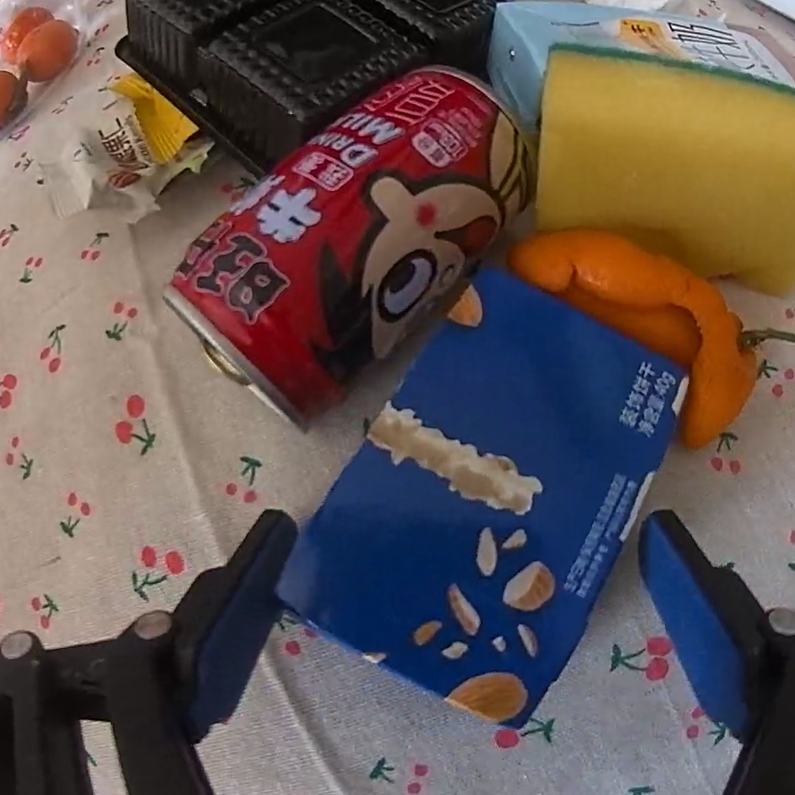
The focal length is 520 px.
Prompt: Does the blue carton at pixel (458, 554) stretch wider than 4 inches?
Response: No.

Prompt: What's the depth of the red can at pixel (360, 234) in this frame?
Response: Roughly 3.8 inches.

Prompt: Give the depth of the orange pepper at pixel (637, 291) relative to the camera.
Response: Roughly 4.6 inches.

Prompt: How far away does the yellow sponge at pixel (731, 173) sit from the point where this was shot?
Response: Roughly 4.0 inches.

